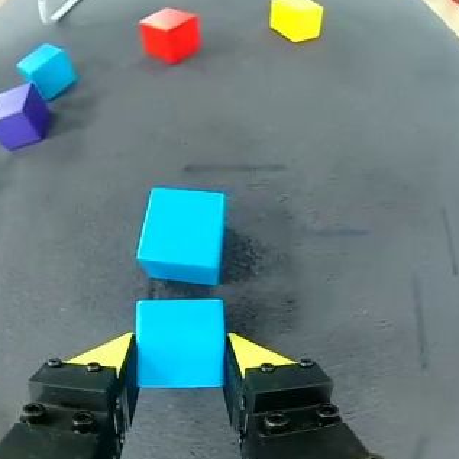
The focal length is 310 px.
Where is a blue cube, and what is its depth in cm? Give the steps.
Position in the image: (180, 338)
Edge pixels: (136, 344), (225, 344)
Apparent span = 225 - 136 = 89 px
True span ≈ 2.8 cm
Distance = focal length × true span / apparent span = 310 × 2.8 / 89 = 9.8 cm
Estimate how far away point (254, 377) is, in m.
0.071
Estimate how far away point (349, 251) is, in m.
0.131
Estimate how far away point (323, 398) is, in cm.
6.4
